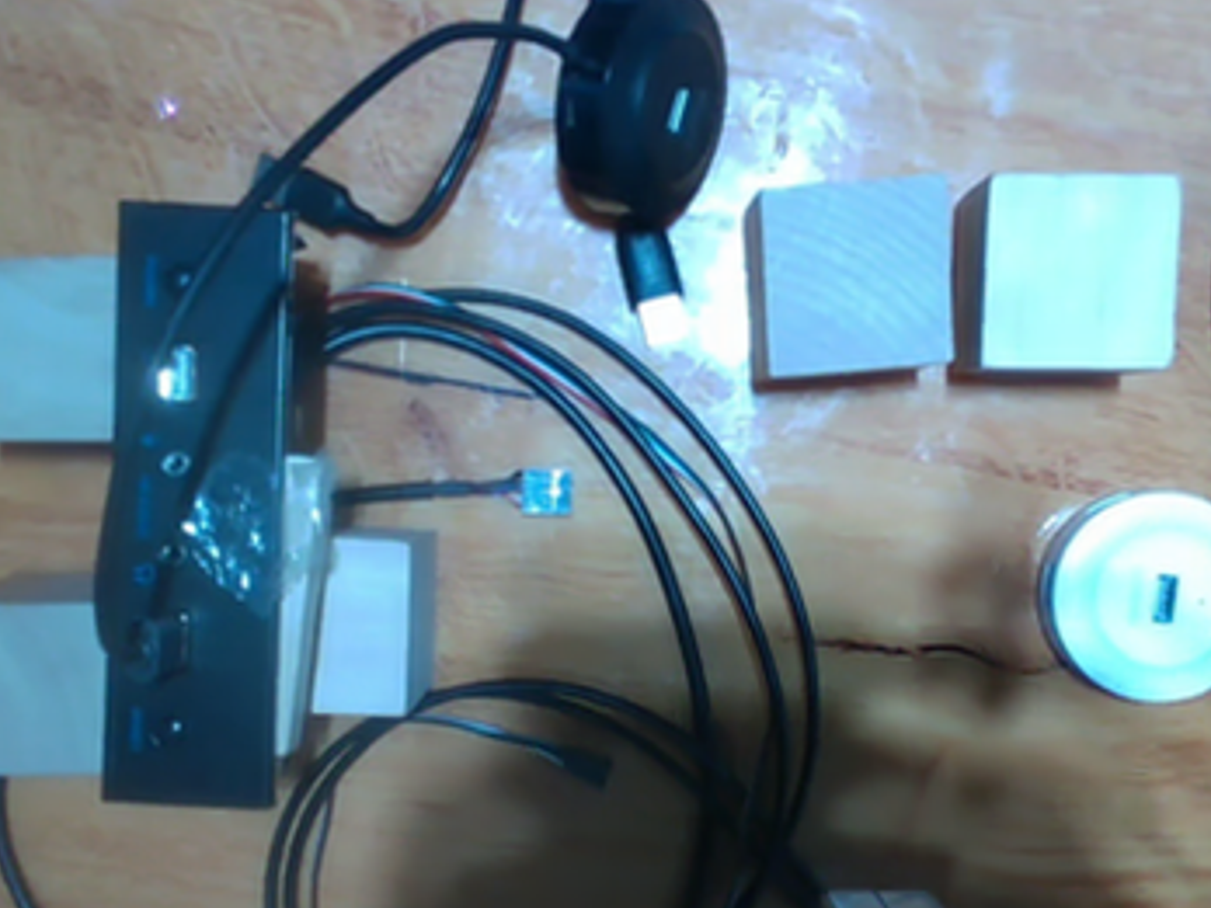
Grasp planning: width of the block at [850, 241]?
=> Approx. 0.052 metres
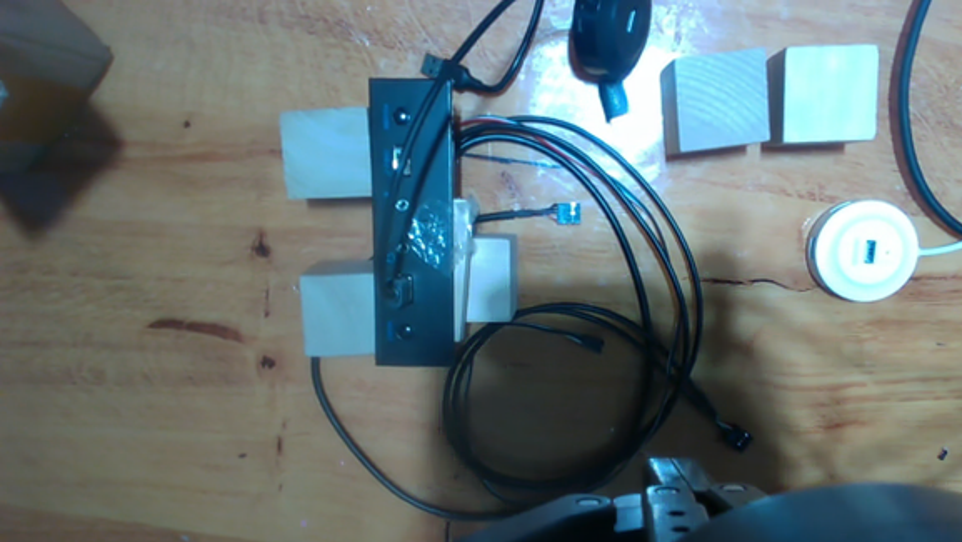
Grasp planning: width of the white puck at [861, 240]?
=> Approx. 0.061 metres
